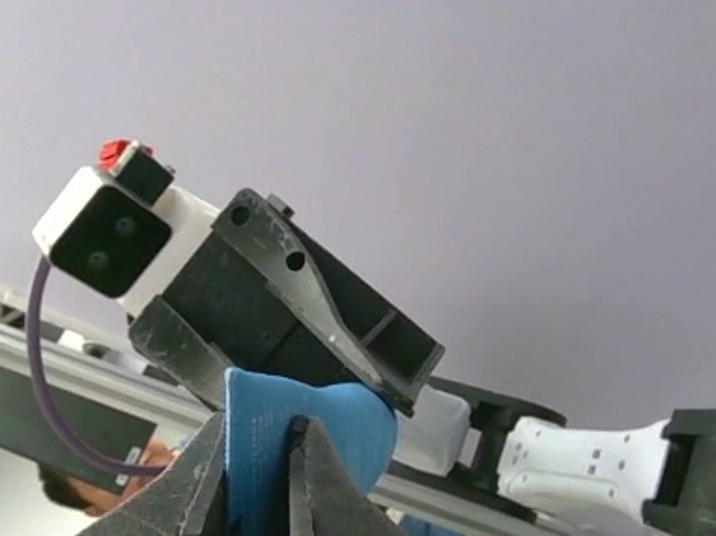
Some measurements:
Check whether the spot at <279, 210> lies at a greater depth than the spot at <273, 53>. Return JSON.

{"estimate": false}

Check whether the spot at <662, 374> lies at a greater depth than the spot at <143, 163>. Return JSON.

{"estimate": true}

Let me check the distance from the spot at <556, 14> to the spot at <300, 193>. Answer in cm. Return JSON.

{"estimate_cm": 25.9}

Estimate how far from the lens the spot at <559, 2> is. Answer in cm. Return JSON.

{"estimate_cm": 65.7}

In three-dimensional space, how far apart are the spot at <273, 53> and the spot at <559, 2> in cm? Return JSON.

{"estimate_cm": 23.6}

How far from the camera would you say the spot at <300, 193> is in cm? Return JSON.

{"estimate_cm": 74.7}

